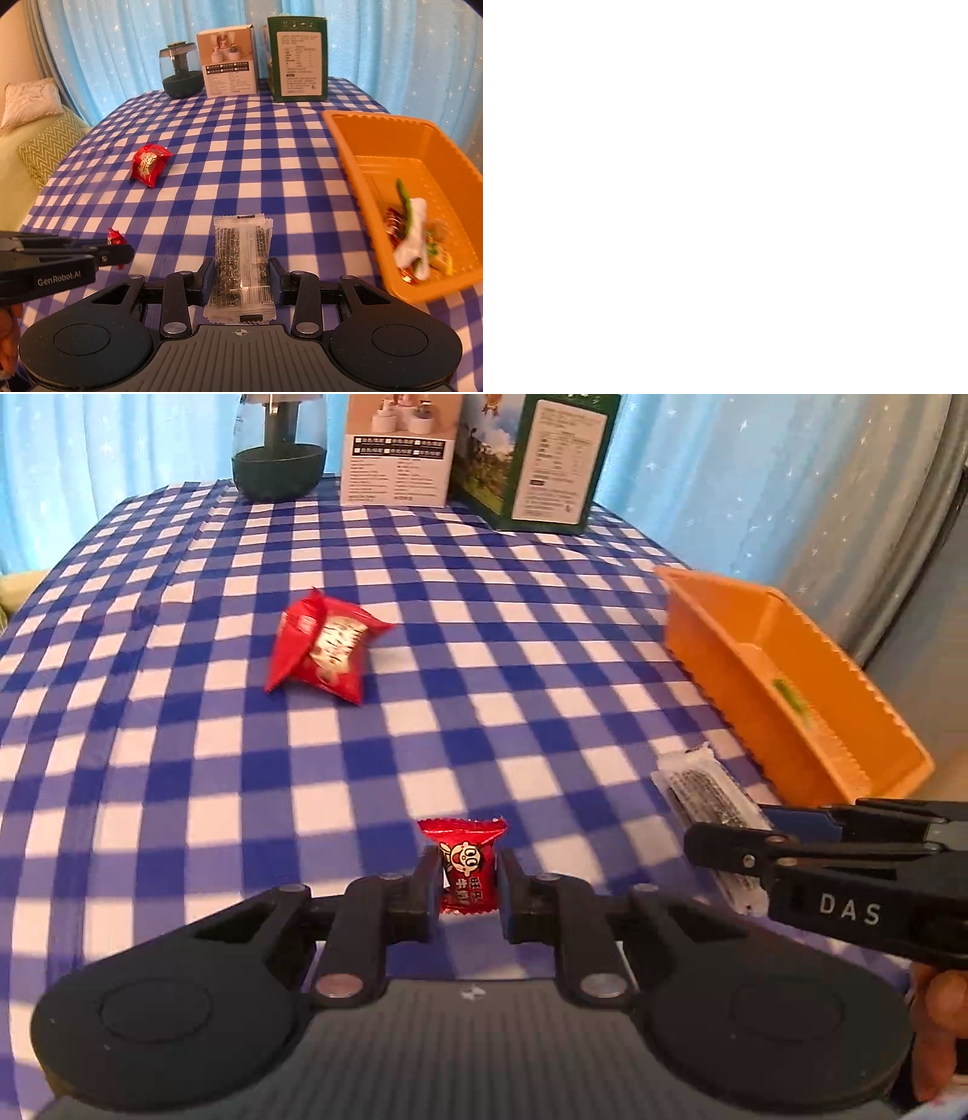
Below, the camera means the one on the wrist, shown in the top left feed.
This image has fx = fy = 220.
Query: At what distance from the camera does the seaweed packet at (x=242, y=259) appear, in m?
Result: roughly 0.139 m
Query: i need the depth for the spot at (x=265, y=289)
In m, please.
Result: roughly 0.127 m
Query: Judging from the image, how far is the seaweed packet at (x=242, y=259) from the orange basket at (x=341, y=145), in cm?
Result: roughly 17.3 cm
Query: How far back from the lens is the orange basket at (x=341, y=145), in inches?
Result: roughly 8.8 in
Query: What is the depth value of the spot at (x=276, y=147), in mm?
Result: roughly 347 mm
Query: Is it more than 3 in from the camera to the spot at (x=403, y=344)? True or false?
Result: false
